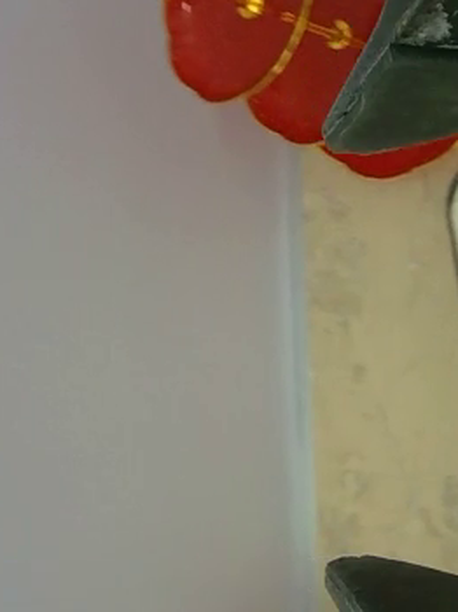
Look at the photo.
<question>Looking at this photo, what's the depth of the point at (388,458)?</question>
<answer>28.9 inches</answer>
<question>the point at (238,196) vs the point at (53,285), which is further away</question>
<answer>the point at (238,196)</answer>
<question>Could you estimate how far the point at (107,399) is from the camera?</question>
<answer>26.0 inches</answer>
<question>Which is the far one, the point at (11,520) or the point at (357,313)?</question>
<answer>the point at (357,313)</answer>
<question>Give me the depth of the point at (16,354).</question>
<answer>23.7 inches</answer>
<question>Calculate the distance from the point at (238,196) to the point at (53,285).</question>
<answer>9.8 inches</answer>
